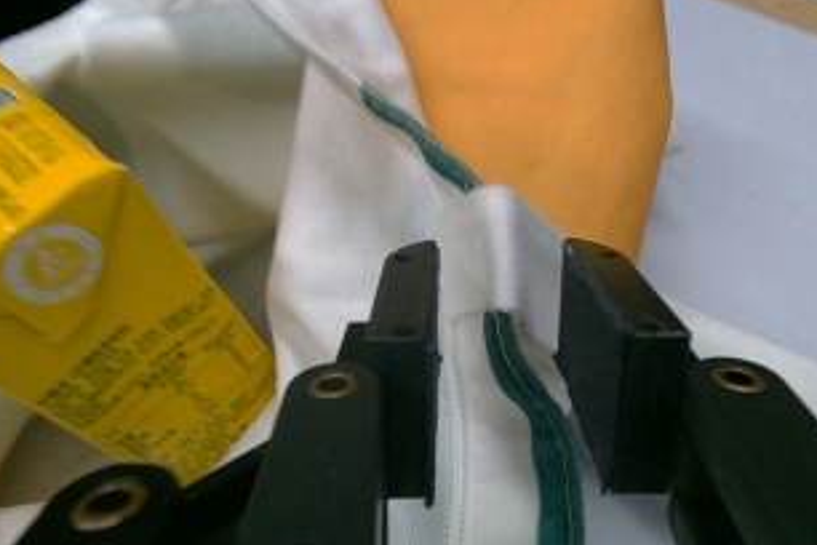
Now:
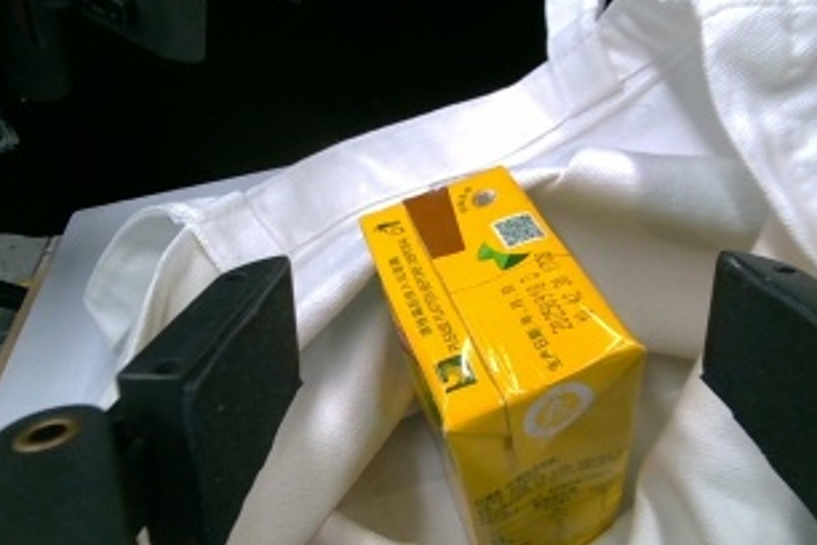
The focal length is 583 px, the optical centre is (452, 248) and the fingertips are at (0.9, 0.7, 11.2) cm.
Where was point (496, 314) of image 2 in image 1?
out of view
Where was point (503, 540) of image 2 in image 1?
[133, 438]
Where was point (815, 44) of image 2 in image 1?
out of view
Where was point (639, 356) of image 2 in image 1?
[123, 176]
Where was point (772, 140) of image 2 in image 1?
out of view
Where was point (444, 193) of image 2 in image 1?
out of view
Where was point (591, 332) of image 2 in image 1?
[61, 170]
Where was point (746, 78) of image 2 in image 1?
out of view
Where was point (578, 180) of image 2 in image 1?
[105, 53]
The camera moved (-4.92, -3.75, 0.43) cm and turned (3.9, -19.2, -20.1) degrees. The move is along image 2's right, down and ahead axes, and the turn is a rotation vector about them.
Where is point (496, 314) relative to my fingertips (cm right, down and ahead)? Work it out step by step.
Match in image 1: out of view, so can't triangulate
Depth by eye ≈ 11.4 cm
Right of the camera = (x − centre x) × depth / focal length = (496 − 452) × 11.4 / 583 = 0.9 cm
Down from the camera = (y − centre y) × depth / focal length = (314 − 248) × 11.4 / 583 = 1.3 cm
Offset = (right, down, depth) − fingertips = (0.9, 1.3, 11.4) − (0.9, 0.7, 11.2) = (0.0, 0.6, 0.2) cm
Would the fingertips close on that exact spot? yes
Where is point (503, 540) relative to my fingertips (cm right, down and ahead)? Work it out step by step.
Match in image 1: (133, 438)
Lens distortion: small
With the camera's turn undone = (133, 438) rotated by (-3.9, 19.2, 20.1) degrees = (303, 378)
Shift in x = 303 − 503 = -200 px
Pixels from centre = 303 − 452 = -149 px
Depth = (focal length × move right − pixels from centre × move ahead) / shift = (583 × (-4.92) − (-149) × 0.43) / (-200) = (-2868.36 − (-64.07)) / (-200) = -2804.29 / (-200) = 14.0 cm
Right of the camera = (x − centre x) × depth / focal length = (503 − 452) × 14.0 / 583 = 1.2 cm
Down from the camera = (y − centre y) × depth / focal length = (540 − 248) × 14.0 / 583 = 7.0 cm
Offset = (right, down, depth) − fingertips = (1.2, 7.0, 14.0) − (0.9, 0.7, 11.2) = (0.3, 6.3, 2.8) cm
Would the fingertips close on that exact spot? no
